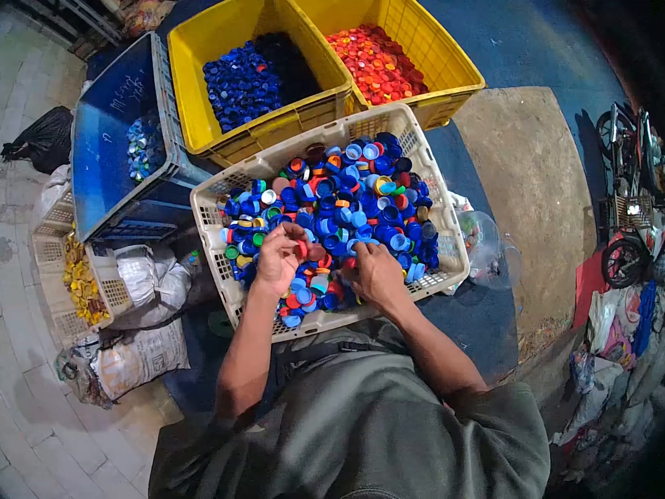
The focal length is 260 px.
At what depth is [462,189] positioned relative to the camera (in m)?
1.292

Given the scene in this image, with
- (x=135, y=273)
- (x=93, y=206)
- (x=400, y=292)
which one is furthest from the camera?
(x=135, y=273)

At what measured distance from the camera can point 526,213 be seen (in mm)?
1307

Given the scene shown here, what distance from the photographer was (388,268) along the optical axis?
15.94 inches

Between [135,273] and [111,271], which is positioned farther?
[135,273]

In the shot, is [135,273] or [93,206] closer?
[93,206]

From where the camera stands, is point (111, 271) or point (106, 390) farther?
point (106, 390)

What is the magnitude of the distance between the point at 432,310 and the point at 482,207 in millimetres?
668

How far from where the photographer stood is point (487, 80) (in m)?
1.280

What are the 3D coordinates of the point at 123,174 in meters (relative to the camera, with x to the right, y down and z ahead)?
(-0.758, -0.283, 0.670)

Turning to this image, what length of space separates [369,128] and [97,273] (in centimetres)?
81.4

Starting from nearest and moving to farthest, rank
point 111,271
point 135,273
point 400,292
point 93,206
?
point 400,292 < point 93,206 < point 111,271 < point 135,273

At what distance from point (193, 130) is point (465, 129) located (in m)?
1.497

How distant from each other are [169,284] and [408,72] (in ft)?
4.467

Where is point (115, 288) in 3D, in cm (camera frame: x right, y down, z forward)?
(-67.2, 12.3, 57.3)

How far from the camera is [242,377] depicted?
0.351m

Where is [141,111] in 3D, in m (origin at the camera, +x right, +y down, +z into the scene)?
(-0.810, -0.609, 0.753)

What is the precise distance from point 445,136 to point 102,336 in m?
2.148

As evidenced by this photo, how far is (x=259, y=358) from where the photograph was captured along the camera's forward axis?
37.4 cm

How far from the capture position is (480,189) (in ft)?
4.310

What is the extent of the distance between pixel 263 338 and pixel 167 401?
157.7 centimetres

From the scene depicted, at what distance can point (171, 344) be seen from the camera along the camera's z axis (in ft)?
3.831

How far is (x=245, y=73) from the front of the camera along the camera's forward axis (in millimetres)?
701
